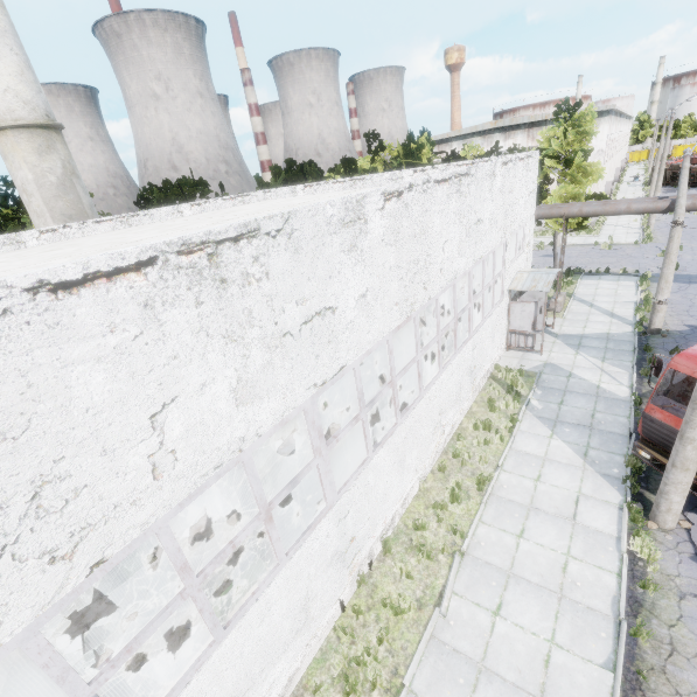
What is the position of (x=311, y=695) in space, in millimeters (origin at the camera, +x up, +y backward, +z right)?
(-6323, -6700, -677)

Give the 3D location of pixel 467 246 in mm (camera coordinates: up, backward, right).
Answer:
(3025, -11125, 3557)

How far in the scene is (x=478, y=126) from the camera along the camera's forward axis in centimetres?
3704

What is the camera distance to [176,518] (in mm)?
10875

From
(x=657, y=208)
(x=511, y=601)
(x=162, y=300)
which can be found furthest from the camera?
(x=657, y=208)

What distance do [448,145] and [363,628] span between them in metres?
43.5

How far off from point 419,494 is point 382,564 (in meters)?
2.31

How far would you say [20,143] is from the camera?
56.7ft

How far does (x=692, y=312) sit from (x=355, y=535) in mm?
20049

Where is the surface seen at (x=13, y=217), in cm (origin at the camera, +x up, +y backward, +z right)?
(751, -2207, -1926)

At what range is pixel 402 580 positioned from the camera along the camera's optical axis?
8308mm

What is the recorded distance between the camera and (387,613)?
24.9 feet

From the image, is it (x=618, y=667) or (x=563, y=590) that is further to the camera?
(x=563, y=590)

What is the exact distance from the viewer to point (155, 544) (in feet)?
33.3

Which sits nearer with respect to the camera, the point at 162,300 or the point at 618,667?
the point at 162,300

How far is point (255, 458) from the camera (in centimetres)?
1279

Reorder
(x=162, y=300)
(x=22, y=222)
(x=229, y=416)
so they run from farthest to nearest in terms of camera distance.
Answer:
(x=22, y=222) → (x=229, y=416) → (x=162, y=300)

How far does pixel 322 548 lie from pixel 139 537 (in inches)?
150

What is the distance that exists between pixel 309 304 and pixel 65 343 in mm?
3175

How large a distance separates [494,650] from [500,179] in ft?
43.3

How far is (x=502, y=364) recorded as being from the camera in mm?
16039

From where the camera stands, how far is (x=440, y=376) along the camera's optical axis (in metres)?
10.8

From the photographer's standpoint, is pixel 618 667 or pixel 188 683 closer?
pixel 188 683
